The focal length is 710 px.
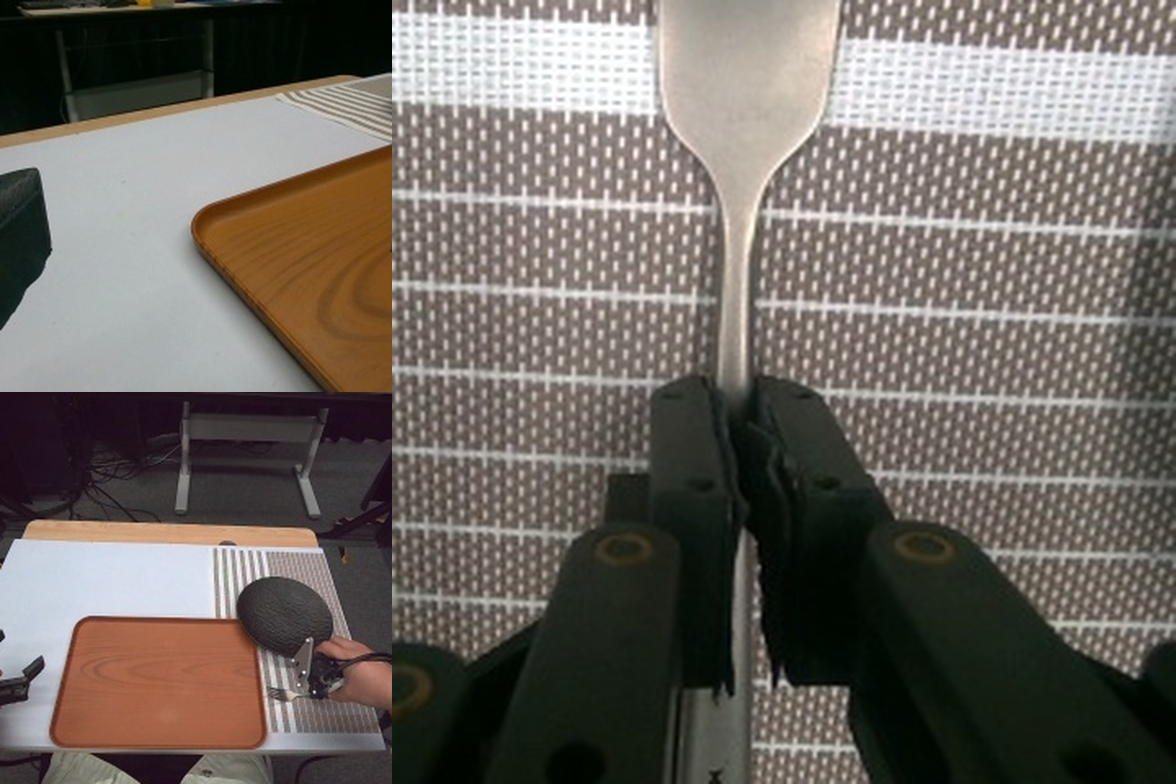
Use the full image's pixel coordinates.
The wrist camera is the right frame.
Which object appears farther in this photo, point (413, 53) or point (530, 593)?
point (530, 593)

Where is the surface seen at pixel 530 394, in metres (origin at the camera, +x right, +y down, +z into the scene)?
(-0.039, 0.000, 0.104)

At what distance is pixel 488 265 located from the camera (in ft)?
0.319

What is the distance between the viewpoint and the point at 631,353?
0.105 metres

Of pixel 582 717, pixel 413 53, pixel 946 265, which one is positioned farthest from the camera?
pixel 946 265

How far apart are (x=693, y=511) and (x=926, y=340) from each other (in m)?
0.052

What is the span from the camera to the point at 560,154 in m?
0.095

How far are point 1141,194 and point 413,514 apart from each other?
0.392 feet

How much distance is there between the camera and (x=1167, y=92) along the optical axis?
107 mm

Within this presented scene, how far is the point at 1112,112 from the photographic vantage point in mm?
106

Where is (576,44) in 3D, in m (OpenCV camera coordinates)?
(-0.028, -0.046, 0.091)

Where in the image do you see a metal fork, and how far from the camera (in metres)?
[742, 197], 0.086 metres

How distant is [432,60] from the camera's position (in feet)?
0.290

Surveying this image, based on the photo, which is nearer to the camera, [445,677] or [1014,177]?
[445,677]

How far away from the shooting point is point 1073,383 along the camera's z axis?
117 mm

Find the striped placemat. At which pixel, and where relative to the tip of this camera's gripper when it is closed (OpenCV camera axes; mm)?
(1037, 327), offset (47, -16, 1)

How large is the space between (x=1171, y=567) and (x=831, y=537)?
8.0 centimetres

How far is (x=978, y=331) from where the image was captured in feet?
0.367

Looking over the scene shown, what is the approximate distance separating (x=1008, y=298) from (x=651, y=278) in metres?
0.052
